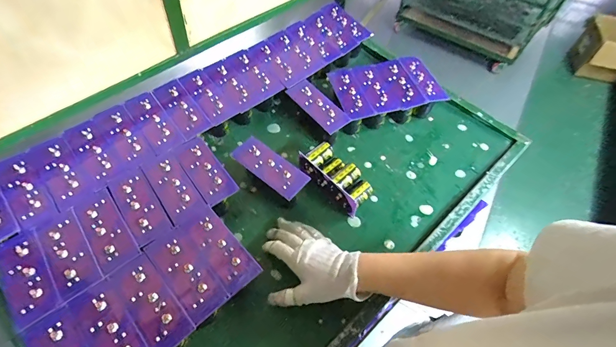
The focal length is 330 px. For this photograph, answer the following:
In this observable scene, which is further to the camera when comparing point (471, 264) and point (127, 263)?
point (127, 263)

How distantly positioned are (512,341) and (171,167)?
509mm

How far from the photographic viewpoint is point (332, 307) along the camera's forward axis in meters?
0.475

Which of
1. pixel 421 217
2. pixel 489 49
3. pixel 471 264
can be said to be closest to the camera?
pixel 471 264

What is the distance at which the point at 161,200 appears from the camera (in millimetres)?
517

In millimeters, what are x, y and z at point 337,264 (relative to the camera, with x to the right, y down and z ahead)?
(40, 124, 452)

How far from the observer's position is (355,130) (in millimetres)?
664

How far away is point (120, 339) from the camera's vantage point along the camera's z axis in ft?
1.321

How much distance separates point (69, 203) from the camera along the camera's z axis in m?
0.509

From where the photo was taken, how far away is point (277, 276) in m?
0.502

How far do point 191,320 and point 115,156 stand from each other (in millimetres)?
309

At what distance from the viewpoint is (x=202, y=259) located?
461mm

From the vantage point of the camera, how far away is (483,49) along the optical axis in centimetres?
227.7

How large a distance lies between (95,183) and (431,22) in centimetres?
240.1

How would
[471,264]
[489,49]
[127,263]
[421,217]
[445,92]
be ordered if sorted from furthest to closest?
1. [489,49]
2. [445,92]
3. [421,217]
4. [127,263]
5. [471,264]

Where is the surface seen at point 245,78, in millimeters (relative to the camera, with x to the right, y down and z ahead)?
(-126, -193, 670)

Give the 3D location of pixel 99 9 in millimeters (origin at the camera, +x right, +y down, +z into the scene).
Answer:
(-292, -229, 460)

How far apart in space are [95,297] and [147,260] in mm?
72

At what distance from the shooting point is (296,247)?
0.495 metres

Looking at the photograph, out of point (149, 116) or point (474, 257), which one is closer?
point (474, 257)

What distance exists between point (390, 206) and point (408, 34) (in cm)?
236.0

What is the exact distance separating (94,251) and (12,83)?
0.251 m

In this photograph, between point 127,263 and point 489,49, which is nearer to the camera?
point 127,263
